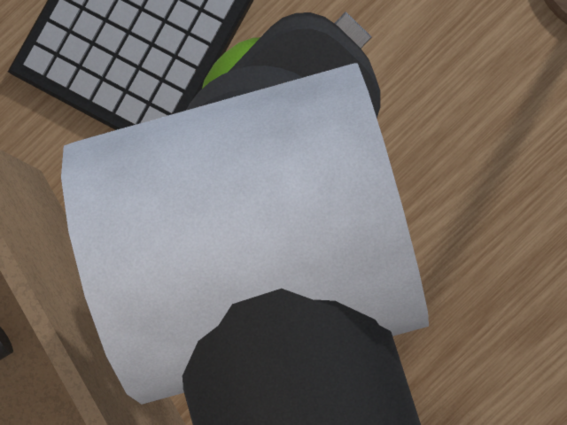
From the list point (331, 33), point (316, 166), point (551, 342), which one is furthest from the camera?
point (551, 342)

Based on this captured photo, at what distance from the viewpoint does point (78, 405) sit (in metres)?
0.65

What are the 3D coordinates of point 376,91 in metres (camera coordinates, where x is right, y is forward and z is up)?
(0.040, 0.540, 0.053)

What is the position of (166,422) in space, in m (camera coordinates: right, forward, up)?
(-0.075, 0.804, -0.136)

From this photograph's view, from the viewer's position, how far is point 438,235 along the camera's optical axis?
86.6 centimetres

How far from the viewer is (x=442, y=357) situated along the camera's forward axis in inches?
33.72

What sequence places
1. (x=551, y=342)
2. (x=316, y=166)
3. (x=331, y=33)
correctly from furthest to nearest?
(x=551, y=342), (x=331, y=33), (x=316, y=166)

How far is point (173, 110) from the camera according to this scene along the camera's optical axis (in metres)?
0.87

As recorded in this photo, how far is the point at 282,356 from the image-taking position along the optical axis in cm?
37.0

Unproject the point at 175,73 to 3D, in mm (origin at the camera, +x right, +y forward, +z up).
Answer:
(-76, 874, 98)

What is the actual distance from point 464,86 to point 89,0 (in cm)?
27.3

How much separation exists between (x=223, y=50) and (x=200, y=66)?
2.1 cm

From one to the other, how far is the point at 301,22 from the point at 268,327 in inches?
8.21

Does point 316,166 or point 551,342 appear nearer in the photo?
point 316,166

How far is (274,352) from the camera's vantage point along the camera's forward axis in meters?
0.37

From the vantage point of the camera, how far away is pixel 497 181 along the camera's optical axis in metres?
0.87

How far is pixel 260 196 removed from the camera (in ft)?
1.22

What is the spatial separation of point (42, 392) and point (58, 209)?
5.08 inches

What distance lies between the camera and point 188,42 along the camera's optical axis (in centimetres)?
87.5

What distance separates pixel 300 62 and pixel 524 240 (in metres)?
0.37

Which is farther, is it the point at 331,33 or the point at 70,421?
the point at 70,421

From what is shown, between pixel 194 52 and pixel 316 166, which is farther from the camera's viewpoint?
pixel 194 52

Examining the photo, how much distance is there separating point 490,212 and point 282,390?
0.52m
